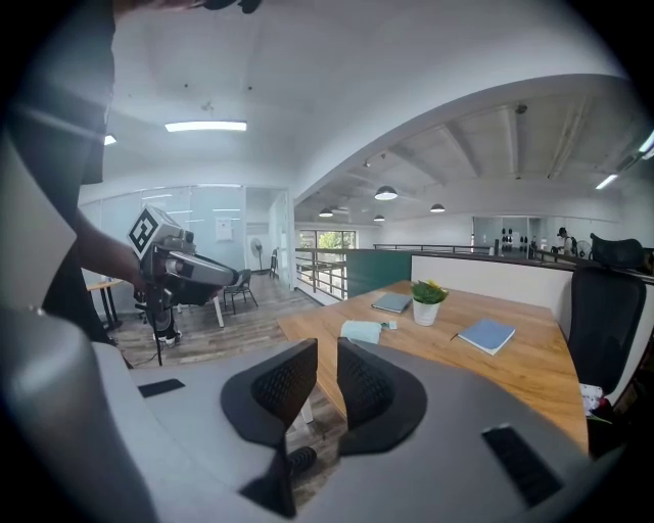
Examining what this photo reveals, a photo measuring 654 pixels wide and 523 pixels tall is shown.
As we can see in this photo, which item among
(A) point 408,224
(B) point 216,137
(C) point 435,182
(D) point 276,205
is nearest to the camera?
(B) point 216,137

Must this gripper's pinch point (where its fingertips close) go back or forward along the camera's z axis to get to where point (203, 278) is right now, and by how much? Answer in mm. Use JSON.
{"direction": "forward", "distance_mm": 73}

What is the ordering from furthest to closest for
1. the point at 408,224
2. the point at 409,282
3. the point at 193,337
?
the point at 408,224 > the point at 193,337 > the point at 409,282

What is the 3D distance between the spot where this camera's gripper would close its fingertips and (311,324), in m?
0.537

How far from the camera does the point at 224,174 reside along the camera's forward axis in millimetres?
2440

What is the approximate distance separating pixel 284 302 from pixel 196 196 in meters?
2.688

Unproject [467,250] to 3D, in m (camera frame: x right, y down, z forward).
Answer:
(4.729, -0.377, 4.202)

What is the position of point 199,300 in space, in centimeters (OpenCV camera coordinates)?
(-21.8, 6.6, 21.5)

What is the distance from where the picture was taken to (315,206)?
521.5 cm

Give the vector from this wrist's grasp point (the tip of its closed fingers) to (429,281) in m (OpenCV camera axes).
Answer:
(0.391, 0.021, 0.416)

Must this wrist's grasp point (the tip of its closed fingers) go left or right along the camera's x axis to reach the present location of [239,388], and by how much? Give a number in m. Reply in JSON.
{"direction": "left", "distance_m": 0.027}

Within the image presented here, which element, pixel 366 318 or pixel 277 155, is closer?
pixel 366 318

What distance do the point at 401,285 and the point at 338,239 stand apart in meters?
4.803

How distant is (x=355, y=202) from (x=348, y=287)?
4.712m

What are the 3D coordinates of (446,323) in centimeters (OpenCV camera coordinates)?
(46.3, 24.2, 49.8)

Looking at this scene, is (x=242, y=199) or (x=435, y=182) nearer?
(x=242, y=199)

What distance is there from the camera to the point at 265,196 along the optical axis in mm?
3294

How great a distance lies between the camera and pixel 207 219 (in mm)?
2468

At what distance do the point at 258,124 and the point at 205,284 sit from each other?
3454 millimetres

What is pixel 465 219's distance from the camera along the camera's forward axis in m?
4.060

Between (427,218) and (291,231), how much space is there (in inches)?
194.32

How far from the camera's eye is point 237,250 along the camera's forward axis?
9.158 feet

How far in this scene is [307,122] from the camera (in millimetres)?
2255

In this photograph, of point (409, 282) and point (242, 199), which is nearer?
point (409, 282)

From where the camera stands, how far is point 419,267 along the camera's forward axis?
1.047 metres

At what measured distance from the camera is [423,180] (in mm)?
4098

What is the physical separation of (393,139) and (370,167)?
8.781 ft
